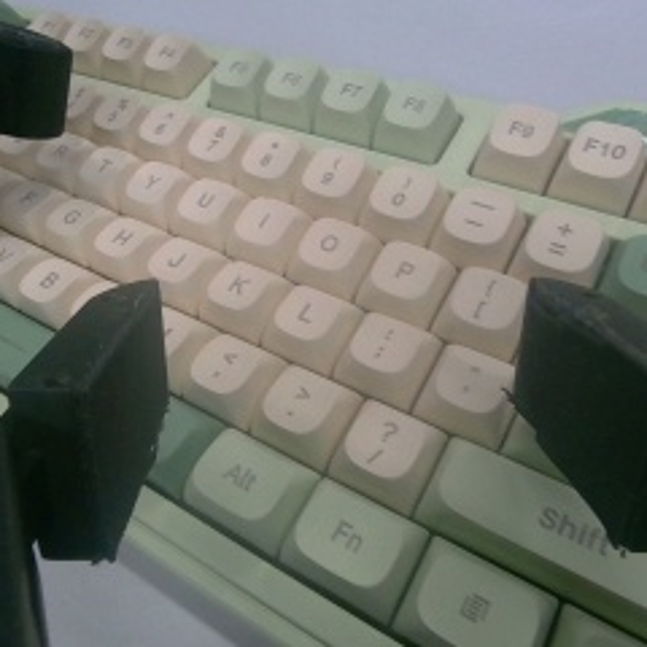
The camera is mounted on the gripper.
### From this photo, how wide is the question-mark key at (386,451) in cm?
1.7

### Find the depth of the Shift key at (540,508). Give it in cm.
9.9

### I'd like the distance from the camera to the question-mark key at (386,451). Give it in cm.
10.8

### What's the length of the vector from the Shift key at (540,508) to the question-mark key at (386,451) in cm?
2.7

